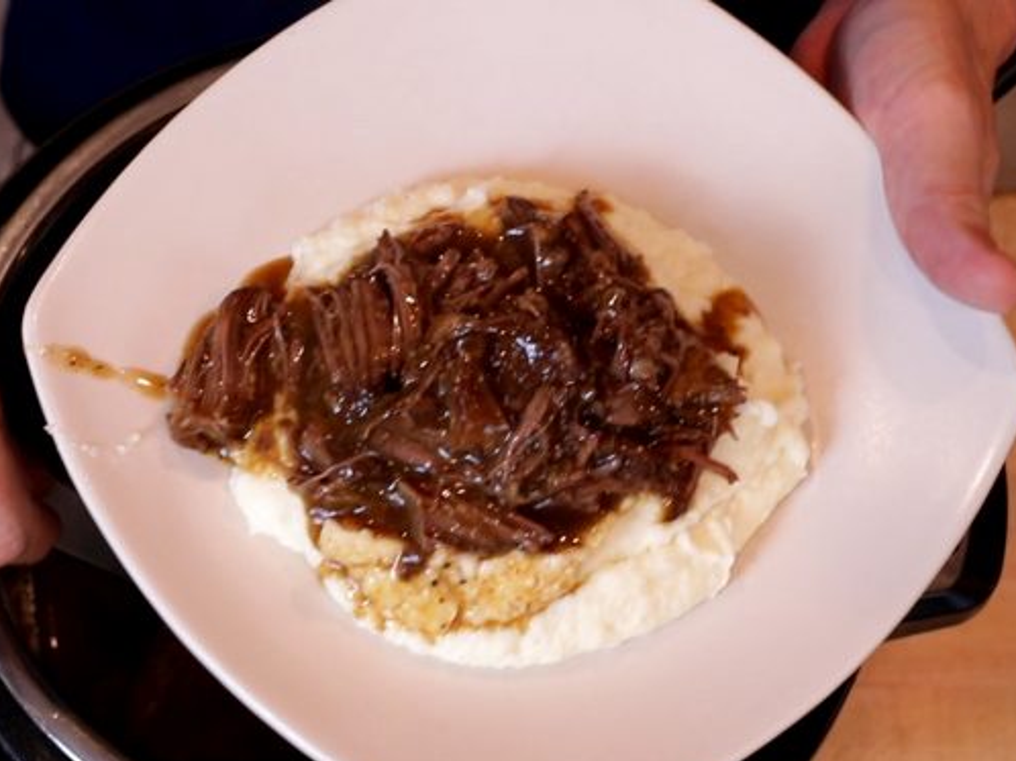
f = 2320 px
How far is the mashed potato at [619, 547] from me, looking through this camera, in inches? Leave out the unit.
21.9

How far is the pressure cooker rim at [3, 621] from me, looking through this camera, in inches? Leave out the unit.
23.2

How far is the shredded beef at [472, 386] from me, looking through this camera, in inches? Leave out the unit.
21.5

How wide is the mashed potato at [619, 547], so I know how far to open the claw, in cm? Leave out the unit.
12.3

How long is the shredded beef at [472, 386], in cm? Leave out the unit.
13.4

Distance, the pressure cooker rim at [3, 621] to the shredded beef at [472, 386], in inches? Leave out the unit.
5.4

